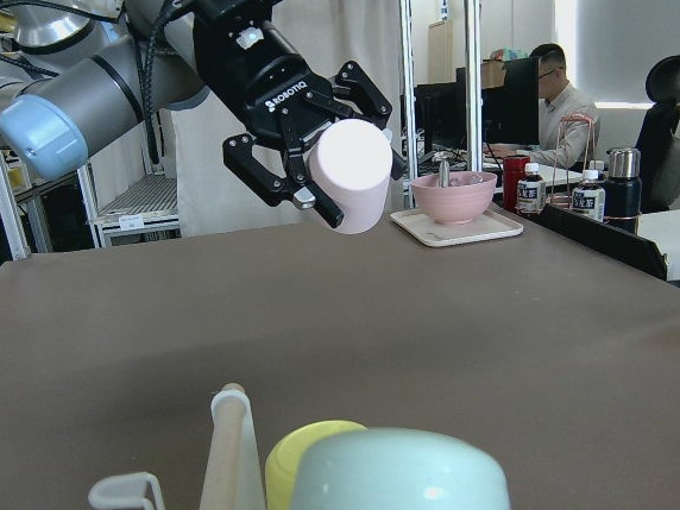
Q1. How far away from the viewer does the point at (163,359) sit in centimeters?
A1. 73.9

Q2. How far away from the viewer does the point at (558,409) sit in centimeters?
A2. 54.6

Q3. Tell me how far into the scene the point at (595,235) sits, measured from the camera. I need it in centimeters.
A3. 100.1

Q4. Which sits further from the lens, the point at (85,184) or the point at (69,468)?
A4. point at (85,184)

